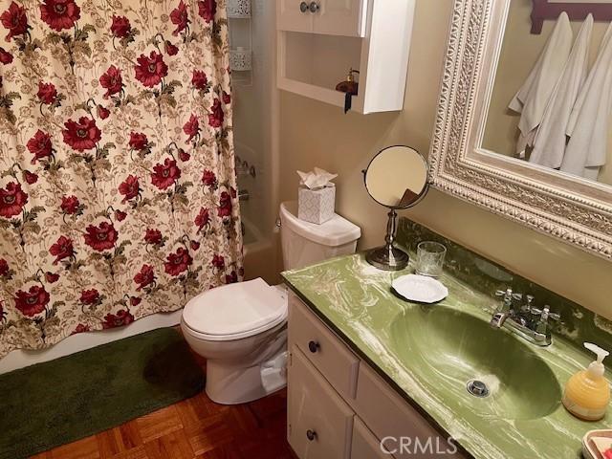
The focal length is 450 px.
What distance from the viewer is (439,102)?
1.29 meters

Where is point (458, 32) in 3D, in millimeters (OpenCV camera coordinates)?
(406, -526, 1193)

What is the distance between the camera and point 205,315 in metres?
1.74

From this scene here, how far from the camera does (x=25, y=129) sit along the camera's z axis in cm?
168

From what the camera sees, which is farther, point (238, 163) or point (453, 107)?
point (238, 163)

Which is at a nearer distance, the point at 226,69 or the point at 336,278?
the point at 336,278

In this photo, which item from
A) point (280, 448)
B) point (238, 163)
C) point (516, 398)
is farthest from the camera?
point (238, 163)

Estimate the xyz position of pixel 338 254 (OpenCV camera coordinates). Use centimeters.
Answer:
(12, 10, 172)

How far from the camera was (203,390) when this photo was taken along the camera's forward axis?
1987 mm

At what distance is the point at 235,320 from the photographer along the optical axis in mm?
1717

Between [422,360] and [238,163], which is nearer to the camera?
[422,360]

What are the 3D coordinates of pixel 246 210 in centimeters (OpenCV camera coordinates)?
(-36, -11, 273)

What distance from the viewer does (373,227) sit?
5.56 ft

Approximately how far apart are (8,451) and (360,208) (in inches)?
63.6

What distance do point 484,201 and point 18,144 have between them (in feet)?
5.41

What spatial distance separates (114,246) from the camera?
79.7 inches

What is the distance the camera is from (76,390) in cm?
195

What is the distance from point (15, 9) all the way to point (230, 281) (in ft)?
4.91

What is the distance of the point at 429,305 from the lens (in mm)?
1245

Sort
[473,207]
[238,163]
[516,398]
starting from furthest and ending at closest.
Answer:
[238,163], [473,207], [516,398]

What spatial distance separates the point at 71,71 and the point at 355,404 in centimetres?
154

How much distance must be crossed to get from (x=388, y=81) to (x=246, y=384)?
1342 mm

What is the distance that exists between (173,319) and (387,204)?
1467mm
